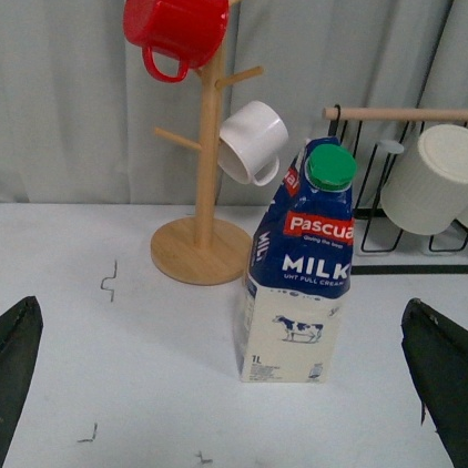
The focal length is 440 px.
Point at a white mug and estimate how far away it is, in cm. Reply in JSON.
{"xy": [253, 142], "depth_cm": 46.8}
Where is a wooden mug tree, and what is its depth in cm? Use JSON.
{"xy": [204, 247], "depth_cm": 52.9}
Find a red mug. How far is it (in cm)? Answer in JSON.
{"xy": [175, 17], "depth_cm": 35.5}
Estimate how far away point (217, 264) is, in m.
0.508
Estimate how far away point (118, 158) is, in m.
0.585
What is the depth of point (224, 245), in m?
0.539
